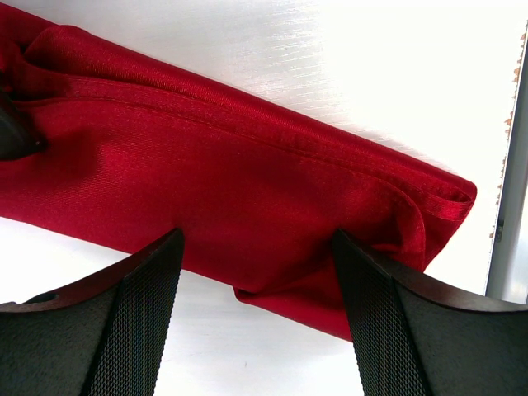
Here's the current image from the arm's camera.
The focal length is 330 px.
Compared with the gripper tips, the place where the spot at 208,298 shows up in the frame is lower.
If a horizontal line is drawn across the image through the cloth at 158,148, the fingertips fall below it.
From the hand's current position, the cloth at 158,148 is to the left.
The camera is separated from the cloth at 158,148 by 5.3 in.
